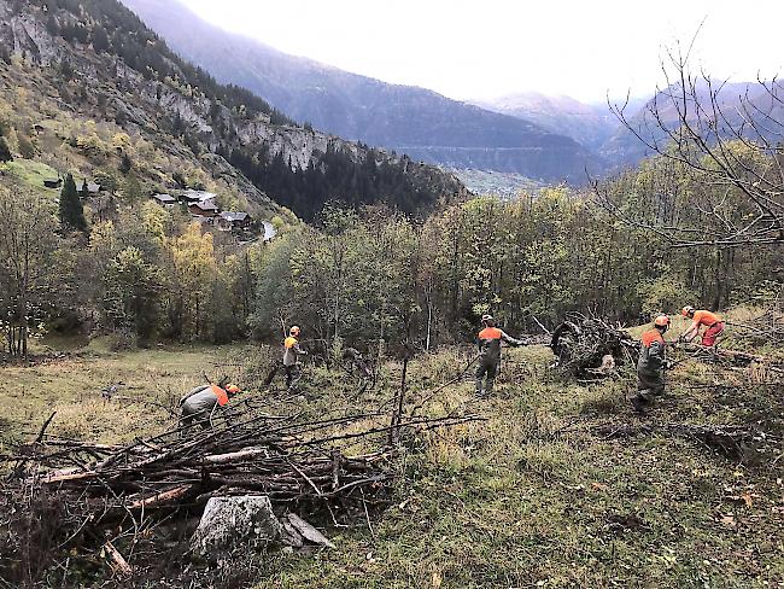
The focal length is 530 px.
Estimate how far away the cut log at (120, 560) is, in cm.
512.1
